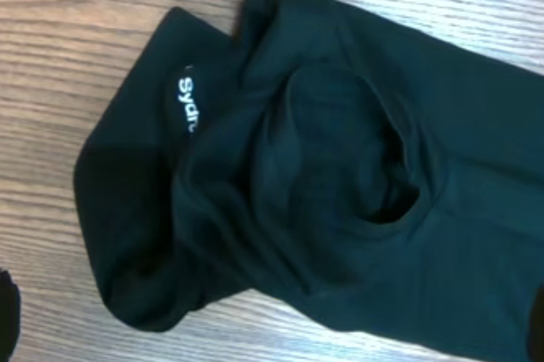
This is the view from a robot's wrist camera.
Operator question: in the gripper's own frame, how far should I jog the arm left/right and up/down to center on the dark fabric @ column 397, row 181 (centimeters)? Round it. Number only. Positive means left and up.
-7, -11
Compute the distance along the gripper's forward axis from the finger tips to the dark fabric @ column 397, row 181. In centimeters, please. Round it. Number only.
20
